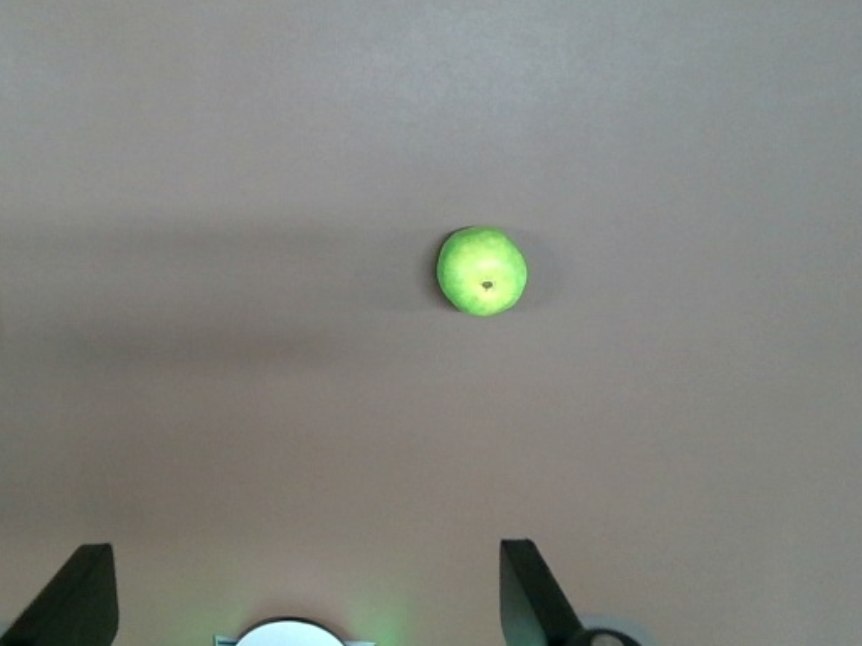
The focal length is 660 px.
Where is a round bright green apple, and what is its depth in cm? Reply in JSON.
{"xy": [479, 262], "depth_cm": 55.7}
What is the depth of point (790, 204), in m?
0.601
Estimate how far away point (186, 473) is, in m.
0.690
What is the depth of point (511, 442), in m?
0.674
